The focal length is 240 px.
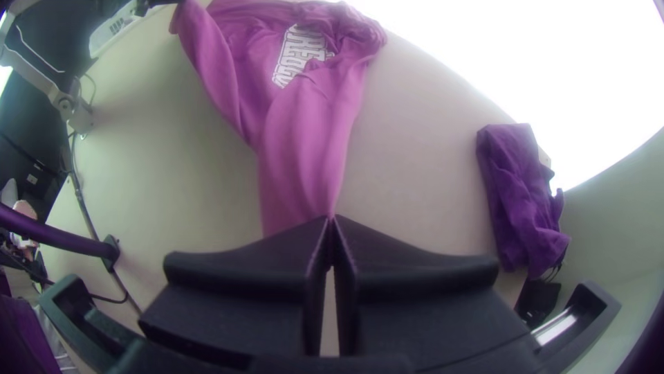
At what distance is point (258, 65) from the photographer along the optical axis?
36.9 cm

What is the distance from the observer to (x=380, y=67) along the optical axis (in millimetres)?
444

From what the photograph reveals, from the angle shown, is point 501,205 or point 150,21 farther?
point 150,21

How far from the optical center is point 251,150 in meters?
0.345

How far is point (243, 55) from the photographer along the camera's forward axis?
395 millimetres

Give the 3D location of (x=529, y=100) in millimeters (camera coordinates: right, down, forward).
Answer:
(579, -173, 504)

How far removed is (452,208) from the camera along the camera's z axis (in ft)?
1.101

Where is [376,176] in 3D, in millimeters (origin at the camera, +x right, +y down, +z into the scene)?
(65, 26, 347)

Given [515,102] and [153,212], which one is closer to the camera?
[153,212]

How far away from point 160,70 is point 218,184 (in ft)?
1.101

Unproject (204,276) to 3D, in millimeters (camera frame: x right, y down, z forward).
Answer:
(-24, 22, 36)

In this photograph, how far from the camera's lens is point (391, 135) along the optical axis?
1.242ft

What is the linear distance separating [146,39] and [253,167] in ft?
1.816

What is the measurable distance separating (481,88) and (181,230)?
0.655 metres

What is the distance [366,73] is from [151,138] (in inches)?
16.53

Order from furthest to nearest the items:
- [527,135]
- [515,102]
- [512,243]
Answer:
[515,102], [527,135], [512,243]

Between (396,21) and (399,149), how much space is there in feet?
1.272

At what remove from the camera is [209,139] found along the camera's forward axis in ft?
1.136

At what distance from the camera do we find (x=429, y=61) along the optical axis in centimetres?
47.4

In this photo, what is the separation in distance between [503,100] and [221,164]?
0.615m

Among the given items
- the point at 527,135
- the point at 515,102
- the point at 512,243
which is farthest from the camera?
the point at 515,102

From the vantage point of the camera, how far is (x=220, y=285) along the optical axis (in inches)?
1.43

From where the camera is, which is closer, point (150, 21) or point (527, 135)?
point (527, 135)
